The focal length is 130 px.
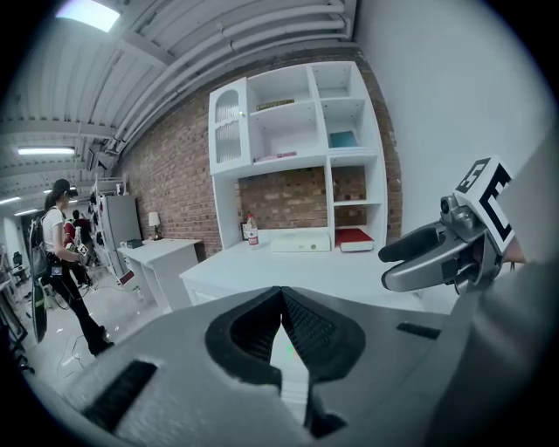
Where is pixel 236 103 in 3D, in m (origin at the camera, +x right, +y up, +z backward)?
(-0.269, 0.757, -0.647)

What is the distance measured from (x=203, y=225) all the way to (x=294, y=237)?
100.8cm

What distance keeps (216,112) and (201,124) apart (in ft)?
2.035

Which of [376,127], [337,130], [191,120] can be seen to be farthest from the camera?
[191,120]

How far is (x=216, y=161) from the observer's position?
0.744 m

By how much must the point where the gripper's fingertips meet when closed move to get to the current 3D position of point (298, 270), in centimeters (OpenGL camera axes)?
(7.4, -14.6, -41.6)

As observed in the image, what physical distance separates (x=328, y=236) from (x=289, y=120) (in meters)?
0.788

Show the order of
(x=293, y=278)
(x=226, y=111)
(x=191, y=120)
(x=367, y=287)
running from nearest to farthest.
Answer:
(x=367, y=287)
(x=293, y=278)
(x=226, y=111)
(x=191, y=120)

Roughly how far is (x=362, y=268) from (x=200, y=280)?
674 mm

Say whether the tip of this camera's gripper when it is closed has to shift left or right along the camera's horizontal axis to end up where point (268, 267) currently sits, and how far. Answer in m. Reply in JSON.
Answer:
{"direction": "left", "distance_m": 0.053}

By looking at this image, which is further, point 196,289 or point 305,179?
point 305,179

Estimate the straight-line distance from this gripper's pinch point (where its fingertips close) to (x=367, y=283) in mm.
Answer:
414

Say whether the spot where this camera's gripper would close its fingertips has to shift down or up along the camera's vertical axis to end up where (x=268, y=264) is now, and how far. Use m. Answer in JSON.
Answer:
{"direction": "down", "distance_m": 0.146}

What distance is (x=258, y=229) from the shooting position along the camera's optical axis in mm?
1107

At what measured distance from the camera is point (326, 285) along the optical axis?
0.399m

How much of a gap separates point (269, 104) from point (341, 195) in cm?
77.3

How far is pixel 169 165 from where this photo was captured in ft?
4.170

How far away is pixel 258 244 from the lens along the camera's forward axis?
817mm

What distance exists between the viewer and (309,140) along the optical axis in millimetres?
821

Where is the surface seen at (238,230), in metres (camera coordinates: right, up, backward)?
(-0.329, -0.063, -1.041)

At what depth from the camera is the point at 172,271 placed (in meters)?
0.931

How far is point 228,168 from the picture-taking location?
0.731 meters

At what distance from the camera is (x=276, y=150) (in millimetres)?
890

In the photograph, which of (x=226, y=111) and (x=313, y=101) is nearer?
(x=313, y=101)

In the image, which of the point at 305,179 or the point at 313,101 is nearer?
the point at 313,101

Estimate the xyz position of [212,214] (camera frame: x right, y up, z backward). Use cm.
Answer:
(-64.9, 7.8, -121.8)

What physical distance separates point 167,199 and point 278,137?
1537 millimetres
